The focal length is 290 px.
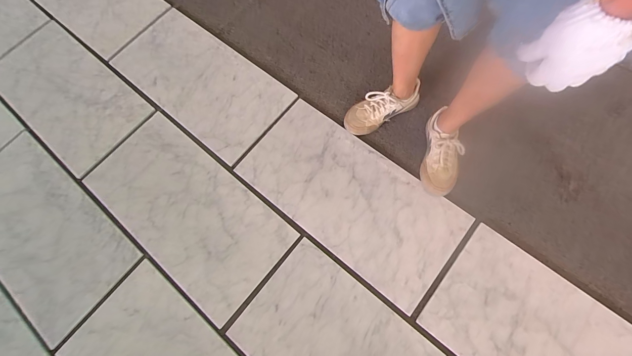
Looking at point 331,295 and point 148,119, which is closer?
point 331,295

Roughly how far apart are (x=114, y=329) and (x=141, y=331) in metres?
0.070

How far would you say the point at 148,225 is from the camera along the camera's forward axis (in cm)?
84.4

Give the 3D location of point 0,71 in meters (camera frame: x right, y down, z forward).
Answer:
(-1.186, -0.402, 1.102)

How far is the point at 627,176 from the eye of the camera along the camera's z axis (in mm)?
794

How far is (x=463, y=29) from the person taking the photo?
1.680 feet

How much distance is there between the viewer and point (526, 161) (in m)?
0.818

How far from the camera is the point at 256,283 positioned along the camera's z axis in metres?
0.769

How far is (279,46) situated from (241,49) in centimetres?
12.8

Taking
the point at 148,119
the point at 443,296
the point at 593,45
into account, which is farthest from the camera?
the point at 148,119

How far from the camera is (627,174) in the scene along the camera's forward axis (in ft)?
2.609

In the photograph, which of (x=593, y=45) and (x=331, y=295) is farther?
(x=331, y=295)

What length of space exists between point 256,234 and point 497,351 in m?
0.648

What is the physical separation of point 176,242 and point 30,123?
2.371 feet

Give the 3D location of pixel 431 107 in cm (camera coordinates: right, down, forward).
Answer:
(34.1, -20.7, 86.8)

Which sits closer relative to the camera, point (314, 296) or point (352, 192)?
point (314, 296)

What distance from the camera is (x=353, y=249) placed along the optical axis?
2.524 ft

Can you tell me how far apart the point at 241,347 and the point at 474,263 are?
2.017 ft

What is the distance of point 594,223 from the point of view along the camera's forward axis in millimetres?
762

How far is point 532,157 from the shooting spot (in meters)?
0.821

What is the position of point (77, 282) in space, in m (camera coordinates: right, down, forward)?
(-0.664, 0.291, 0.816)

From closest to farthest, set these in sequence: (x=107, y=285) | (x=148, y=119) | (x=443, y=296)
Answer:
(x=443, y=296) → (x=107, y=285) → (x=148, y=119)

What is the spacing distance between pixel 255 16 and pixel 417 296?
40.57 inches
